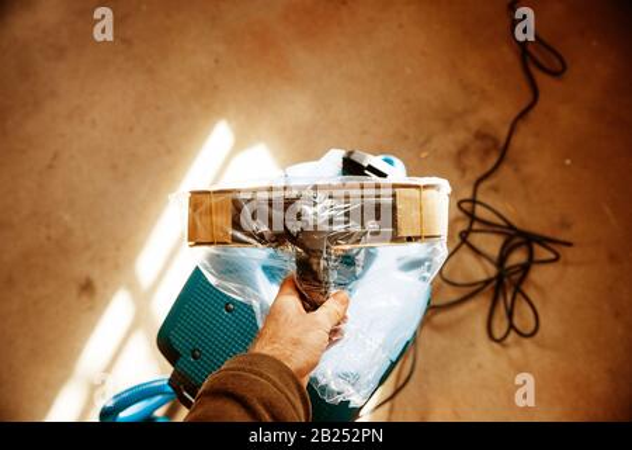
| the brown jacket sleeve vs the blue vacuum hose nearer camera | brown jacket sleeve |
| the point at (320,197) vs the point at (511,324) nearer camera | point at (320,197) |
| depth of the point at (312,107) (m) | 1.5 |
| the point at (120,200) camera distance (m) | 1.5 |
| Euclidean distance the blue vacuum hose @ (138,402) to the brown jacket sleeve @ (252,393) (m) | 0.5 |
